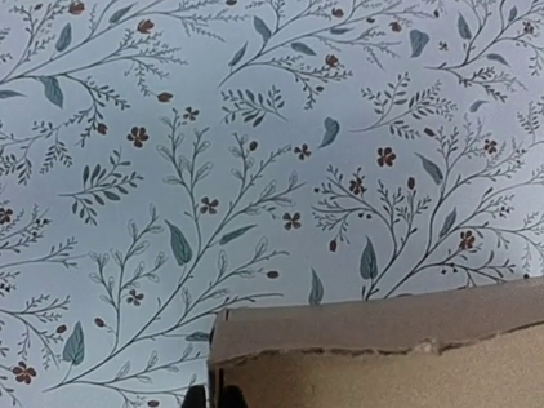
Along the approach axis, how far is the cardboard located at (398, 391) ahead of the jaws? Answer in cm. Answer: 1.8 cm
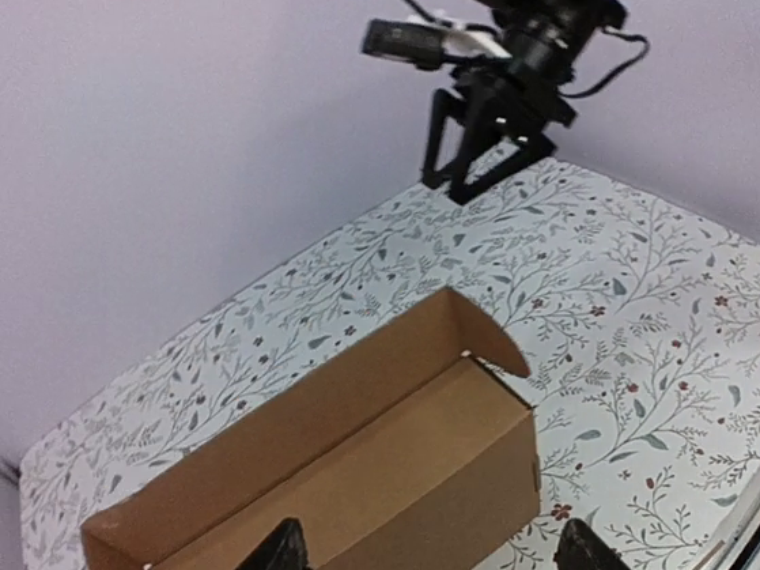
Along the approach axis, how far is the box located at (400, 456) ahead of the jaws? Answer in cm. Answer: 13.5 cm
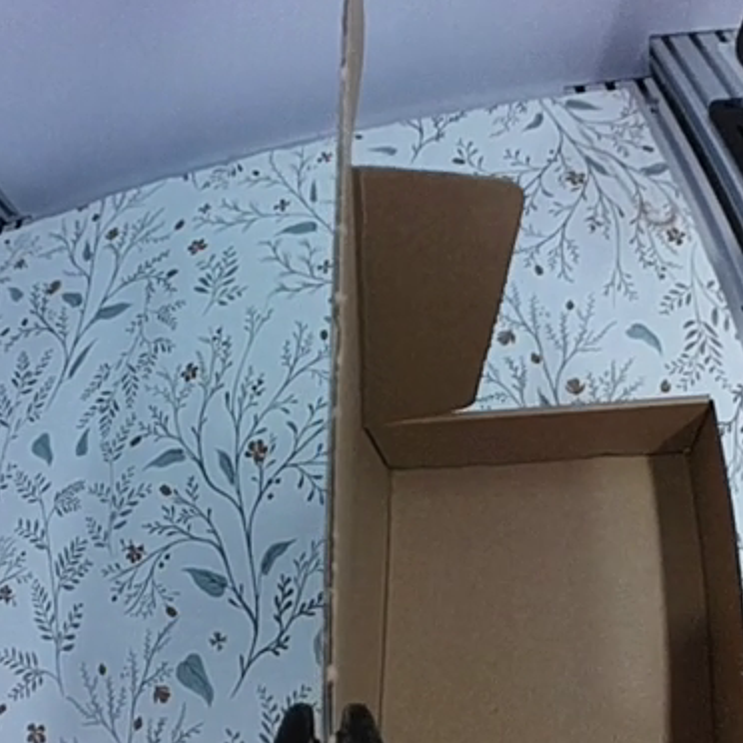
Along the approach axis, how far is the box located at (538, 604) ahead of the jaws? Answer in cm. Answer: 19.4 cm
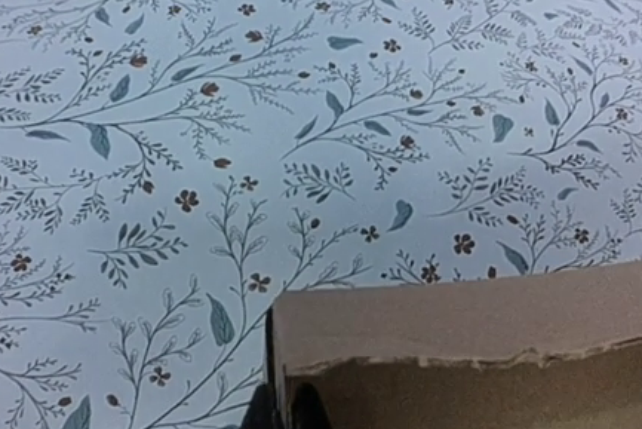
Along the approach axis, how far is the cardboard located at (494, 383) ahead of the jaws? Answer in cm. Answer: 1.7 cm
